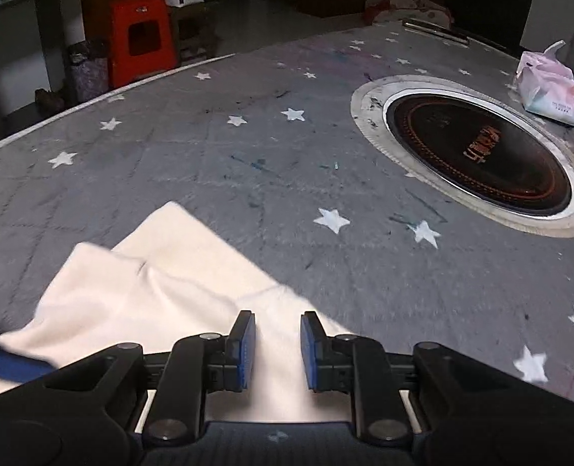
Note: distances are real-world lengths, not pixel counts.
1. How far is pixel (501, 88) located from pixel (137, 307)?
approximately 24.9 inches
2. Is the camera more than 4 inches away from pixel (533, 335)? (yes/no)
yes
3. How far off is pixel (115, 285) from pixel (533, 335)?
approximately 9.9 inches
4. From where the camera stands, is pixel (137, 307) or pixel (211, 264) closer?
pixel (137, 307)
